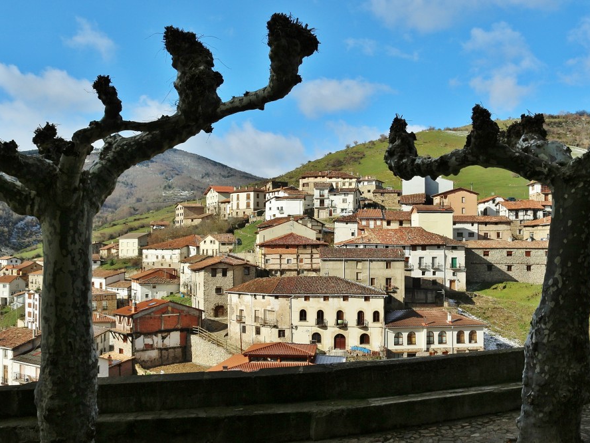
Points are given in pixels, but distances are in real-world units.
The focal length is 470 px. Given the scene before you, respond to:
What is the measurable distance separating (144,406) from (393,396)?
3.30m

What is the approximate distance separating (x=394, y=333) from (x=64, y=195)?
117ft

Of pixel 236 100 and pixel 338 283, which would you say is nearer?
pixel 236 100

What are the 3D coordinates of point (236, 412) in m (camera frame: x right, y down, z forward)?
(-0.72, 2.38, 5.87)

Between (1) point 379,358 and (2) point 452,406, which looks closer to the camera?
(2) point 452,406

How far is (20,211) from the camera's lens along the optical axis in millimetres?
4224

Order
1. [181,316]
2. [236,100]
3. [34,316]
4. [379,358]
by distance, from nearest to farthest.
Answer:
1. [236,100]
2. [379,358]
3. [181,316]
4. [34,316]

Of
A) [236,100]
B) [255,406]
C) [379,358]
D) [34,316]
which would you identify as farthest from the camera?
[34,316]

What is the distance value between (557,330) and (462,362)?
2.62m

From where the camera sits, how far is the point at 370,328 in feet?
124

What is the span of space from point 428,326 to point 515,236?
3725 centimetres

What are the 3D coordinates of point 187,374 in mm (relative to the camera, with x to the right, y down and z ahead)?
(-1463, 2092, 6446)

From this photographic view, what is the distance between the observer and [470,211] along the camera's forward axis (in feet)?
250

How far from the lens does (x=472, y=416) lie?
6.24 meters

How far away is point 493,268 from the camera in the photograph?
5497 centimetres

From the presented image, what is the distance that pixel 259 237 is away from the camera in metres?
62.1

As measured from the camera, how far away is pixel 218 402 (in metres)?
6.14

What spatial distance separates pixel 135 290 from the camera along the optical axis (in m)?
64.4

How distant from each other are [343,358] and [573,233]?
28040 mm

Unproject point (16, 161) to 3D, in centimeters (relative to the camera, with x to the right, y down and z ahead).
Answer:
(-228, -49, 391)

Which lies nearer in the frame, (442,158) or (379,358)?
(442,158)

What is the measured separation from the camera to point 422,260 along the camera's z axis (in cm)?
5053

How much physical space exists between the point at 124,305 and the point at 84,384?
6532cm
